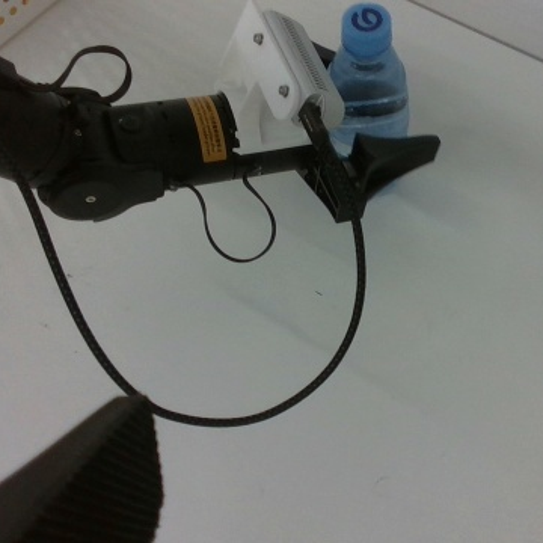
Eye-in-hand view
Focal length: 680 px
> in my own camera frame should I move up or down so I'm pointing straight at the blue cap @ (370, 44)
Up
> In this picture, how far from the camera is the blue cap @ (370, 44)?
45.3 cm
